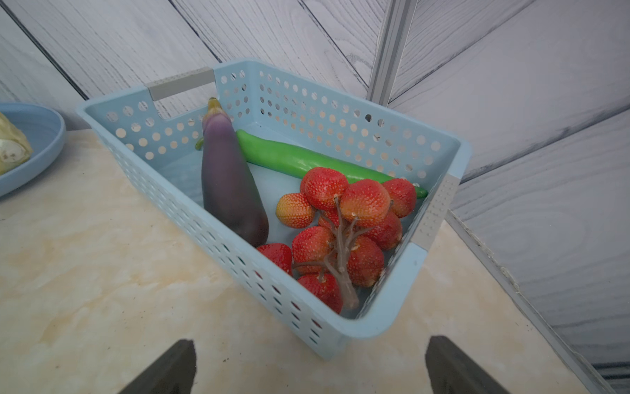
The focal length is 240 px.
Operator: If you measured from the camera, would the spot at (341,393) or the spot at (291,26) be closer?
Options: the spot at (341,393) | the spot at (291,26)
Robot: the spot at (341,393)
Operator: I'd like the distance from the camera to the spot at (70,89).
Options: 19.4 cm | 11.5 cm | 32.8 cm
Robot: 32.8 cm
Operator: What depth would a depth sensor at the camera report for the spot at (410,70)?
Options: 71.6 cm | 38.1 cm | 134.8 cm | 20.2 cm
Robot: 38.1 cm
Operator: Would you say the spot at (414,353) or the spot at (278,39) is farther from the camera?
Options: the spot at (414,353) | the spot at (278,39)
Robot: the spot at (278,39)
